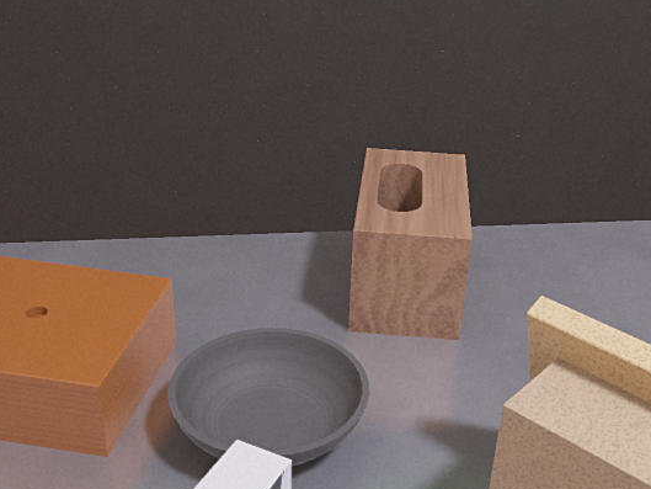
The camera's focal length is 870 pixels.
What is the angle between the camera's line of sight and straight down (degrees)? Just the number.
60
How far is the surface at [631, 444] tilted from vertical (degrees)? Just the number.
90
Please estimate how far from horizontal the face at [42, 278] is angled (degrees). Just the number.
0
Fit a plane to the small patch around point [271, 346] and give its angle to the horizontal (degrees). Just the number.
63
